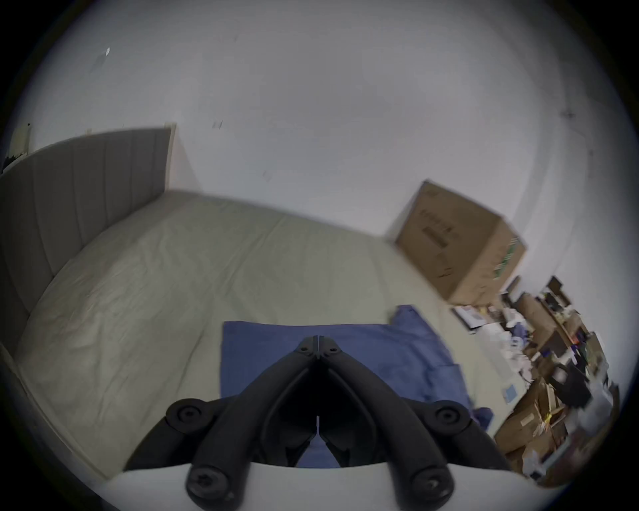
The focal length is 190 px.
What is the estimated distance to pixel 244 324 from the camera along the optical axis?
0.37m

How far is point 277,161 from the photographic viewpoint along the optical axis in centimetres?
88.0

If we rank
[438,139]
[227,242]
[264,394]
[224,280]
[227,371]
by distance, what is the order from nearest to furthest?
1. [264,394]
2. [227,371]
3. [224,280]
4. [227,242]
5. [438,139]

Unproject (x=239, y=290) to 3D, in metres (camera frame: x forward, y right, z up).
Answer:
(0.440, -0.201, -0.086)

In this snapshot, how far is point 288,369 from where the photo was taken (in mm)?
74

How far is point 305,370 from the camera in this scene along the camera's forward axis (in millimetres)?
77

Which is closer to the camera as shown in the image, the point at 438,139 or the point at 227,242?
the point at 227,242

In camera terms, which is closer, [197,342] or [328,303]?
[197,342]

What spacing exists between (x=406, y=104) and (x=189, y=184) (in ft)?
4.25

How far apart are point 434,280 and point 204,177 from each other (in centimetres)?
134.3

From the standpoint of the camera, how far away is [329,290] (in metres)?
0.57

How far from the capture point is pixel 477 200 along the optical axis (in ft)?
3.68

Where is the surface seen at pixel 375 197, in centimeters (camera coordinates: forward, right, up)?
(106.3, 33.2, 35.4)

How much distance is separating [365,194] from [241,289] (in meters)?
0.88

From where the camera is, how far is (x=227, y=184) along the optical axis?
0.90 metres

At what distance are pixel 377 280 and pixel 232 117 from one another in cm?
103.0

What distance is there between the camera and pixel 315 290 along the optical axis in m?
0.55

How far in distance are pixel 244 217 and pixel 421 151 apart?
3.500 feet

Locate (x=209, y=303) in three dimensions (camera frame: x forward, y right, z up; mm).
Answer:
(373, -251, -108)

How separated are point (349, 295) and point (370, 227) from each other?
0.70m

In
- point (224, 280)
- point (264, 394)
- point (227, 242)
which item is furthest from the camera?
point (227, 242)

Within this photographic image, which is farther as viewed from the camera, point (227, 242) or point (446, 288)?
point (446, 288)

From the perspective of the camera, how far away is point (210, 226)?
63.6cm
